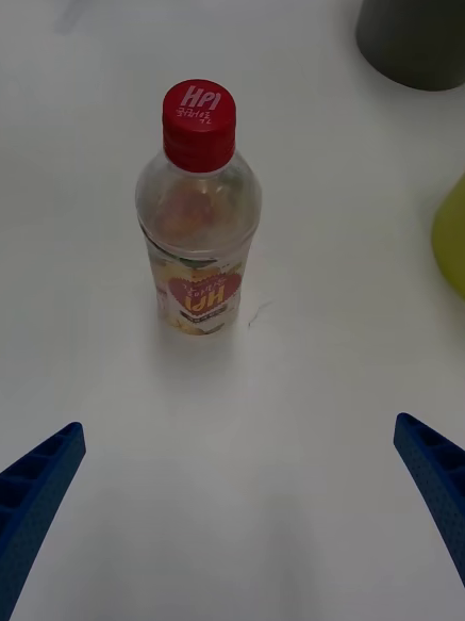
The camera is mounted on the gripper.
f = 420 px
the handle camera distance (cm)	Not visible.
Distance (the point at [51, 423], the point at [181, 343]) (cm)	11.3
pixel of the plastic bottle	[198, 217]
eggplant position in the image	No eggplant visible.
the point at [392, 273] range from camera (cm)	38.5
